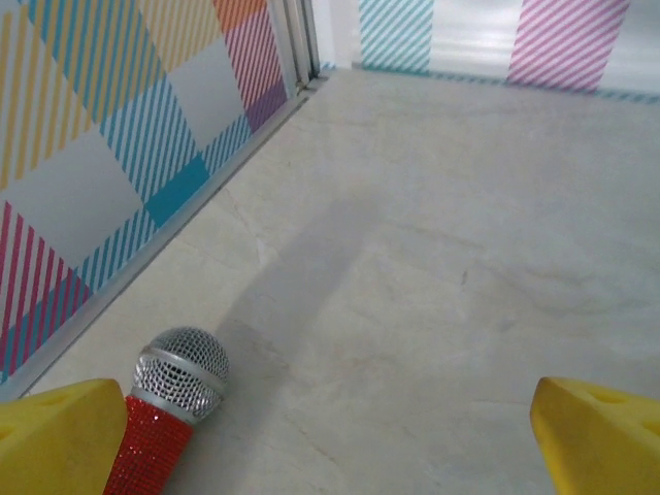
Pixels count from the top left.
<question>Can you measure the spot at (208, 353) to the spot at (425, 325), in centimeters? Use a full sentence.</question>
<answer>Taking depth into account, the spot at (208, 353) and the spot at (425, 325) are 12.8 centimeters apart.</answer>
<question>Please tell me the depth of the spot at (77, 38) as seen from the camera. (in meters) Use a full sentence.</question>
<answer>The spot at (77, 38) has a depth from the camera of 0.294 meters.</answer>
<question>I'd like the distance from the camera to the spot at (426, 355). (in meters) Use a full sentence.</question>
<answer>The estimated depth of the spot at (426, 355) from the camera is 0.236 meters.</answer>
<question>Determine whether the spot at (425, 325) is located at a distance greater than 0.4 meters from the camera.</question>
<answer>No</answer>
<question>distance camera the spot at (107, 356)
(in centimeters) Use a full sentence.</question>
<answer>From where the picture was taken, the spot at (107, 356) is about 26.3 centimeters away.</answer>
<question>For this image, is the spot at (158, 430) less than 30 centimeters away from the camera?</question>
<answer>Yes</answer>
